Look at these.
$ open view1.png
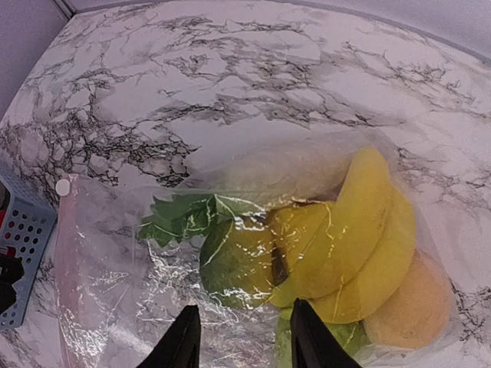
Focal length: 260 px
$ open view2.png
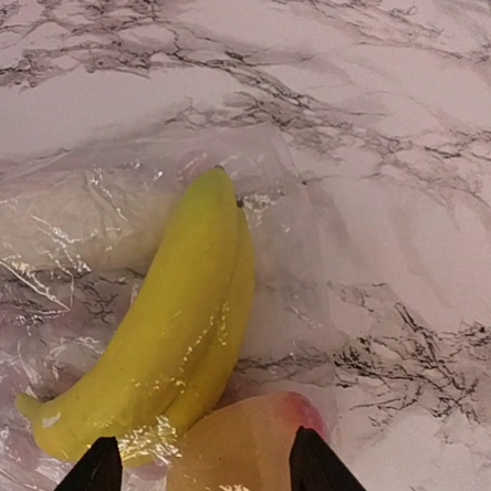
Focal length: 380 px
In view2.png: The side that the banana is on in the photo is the left.
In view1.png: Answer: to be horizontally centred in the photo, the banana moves left.
